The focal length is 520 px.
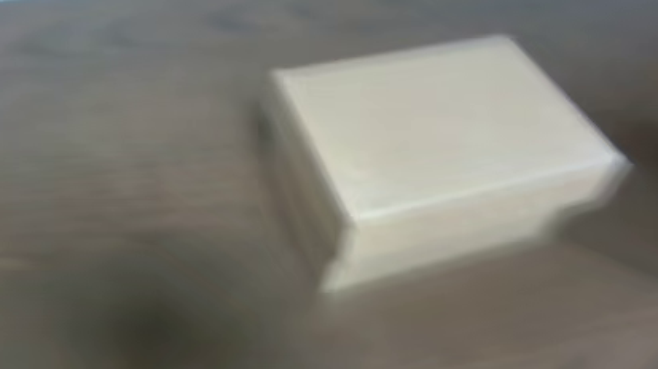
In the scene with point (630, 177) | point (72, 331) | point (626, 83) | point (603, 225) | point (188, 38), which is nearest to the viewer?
point (72, 331)

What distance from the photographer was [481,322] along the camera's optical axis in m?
0.385

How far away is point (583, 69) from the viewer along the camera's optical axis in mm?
593

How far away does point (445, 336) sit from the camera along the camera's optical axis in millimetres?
373

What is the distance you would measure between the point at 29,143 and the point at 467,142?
1.160ft

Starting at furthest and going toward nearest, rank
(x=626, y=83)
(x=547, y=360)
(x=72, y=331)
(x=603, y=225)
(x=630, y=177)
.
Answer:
(x=626, y=83) > (x=630, y=177) > (x=603, y=225) > (x=547, y=360) > (x=72, y=331)

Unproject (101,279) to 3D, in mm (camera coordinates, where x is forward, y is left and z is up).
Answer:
(356, 166, -69)

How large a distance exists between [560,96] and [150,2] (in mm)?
422

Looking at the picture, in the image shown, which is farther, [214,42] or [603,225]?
[214,42]

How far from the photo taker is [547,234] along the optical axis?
44.5 centimetres

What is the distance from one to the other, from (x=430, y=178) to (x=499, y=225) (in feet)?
0.229

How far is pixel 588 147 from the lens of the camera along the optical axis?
361 mm

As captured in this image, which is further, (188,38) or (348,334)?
(188,38)

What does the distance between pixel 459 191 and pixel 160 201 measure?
9.07 inches

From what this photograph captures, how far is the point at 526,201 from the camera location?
13.41 inches

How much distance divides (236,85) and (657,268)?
1.282ft

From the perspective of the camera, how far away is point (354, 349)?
0.356 m

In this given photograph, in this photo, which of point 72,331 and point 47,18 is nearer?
point 72,331

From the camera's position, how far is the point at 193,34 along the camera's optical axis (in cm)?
54.2

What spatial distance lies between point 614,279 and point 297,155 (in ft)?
0.885

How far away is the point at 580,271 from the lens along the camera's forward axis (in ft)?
1.403

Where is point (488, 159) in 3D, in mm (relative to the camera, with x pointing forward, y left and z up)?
(338, -97, 15)

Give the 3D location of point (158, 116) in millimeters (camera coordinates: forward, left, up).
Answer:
(463, 156, 62)
